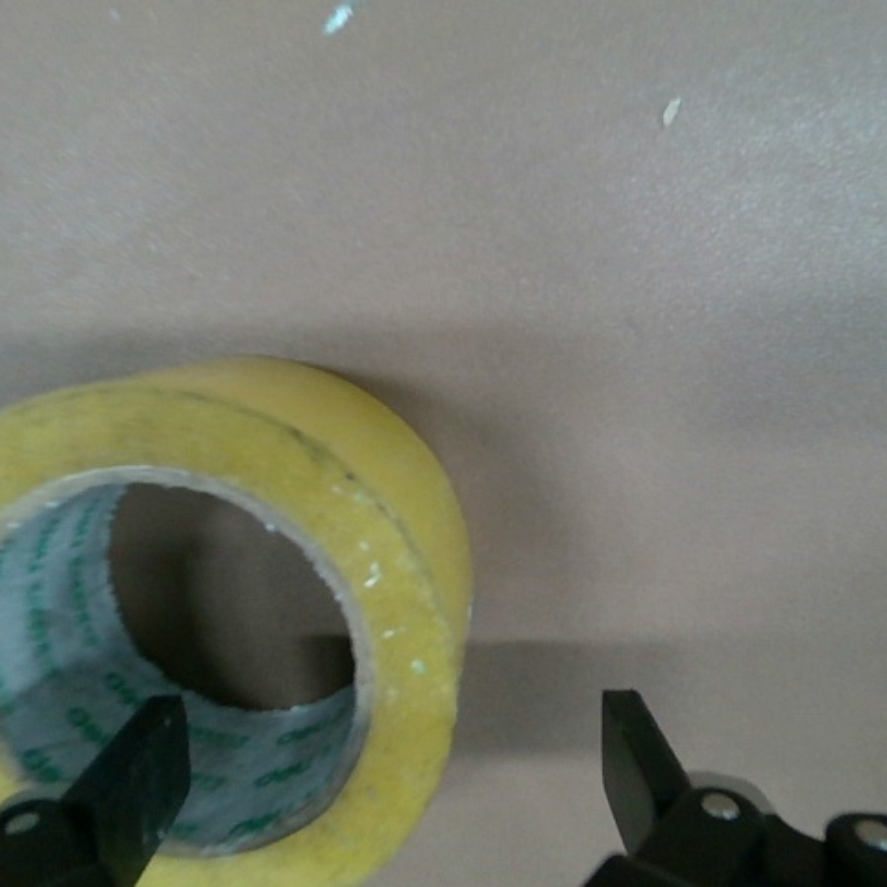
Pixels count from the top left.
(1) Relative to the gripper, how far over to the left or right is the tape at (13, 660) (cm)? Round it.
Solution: 7 to the left
